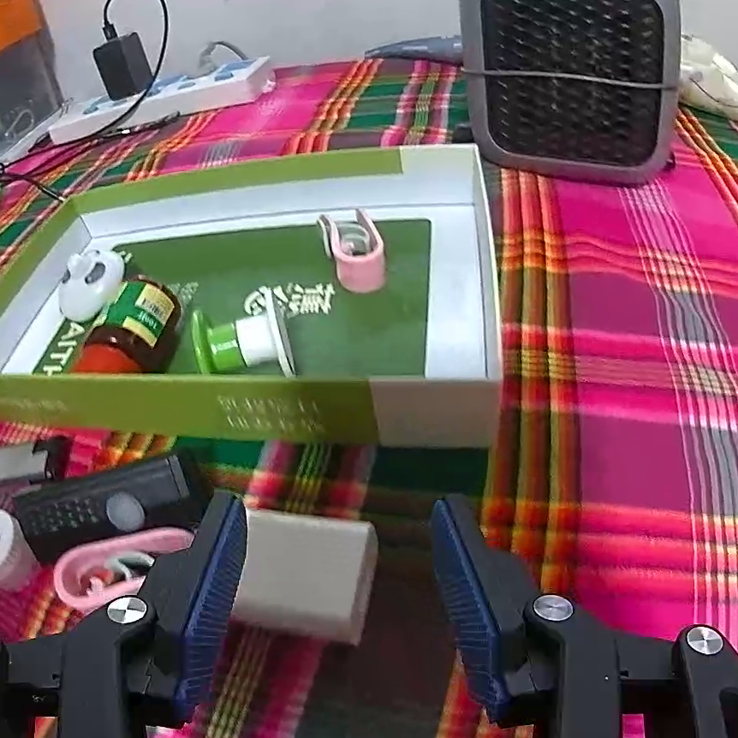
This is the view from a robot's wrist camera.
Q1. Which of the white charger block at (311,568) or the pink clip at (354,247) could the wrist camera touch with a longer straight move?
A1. the pink clip

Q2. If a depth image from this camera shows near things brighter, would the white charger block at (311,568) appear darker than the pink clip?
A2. no

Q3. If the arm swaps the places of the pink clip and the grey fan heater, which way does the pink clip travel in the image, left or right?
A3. right

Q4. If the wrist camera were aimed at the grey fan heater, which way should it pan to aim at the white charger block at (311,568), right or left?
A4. left

